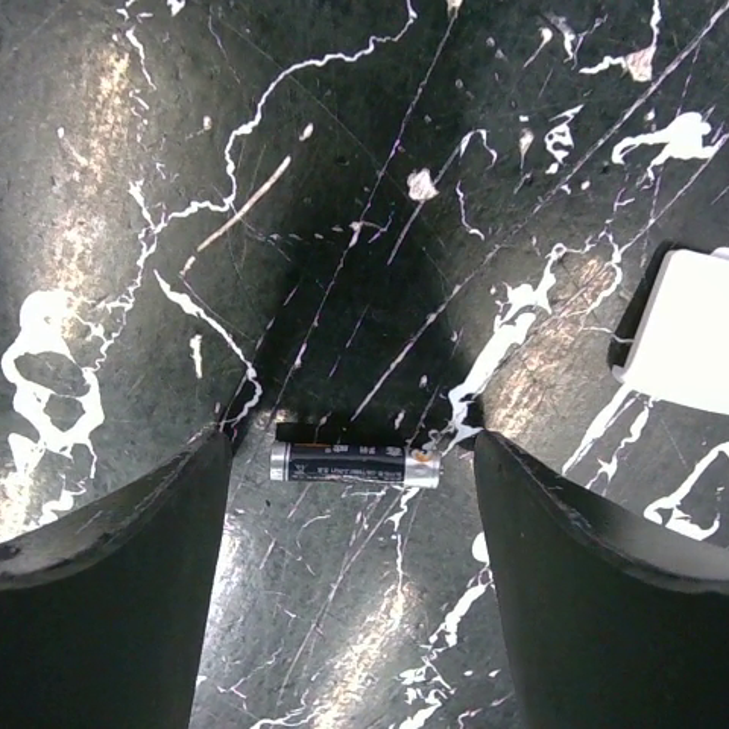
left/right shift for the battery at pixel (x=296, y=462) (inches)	0.6 to the left
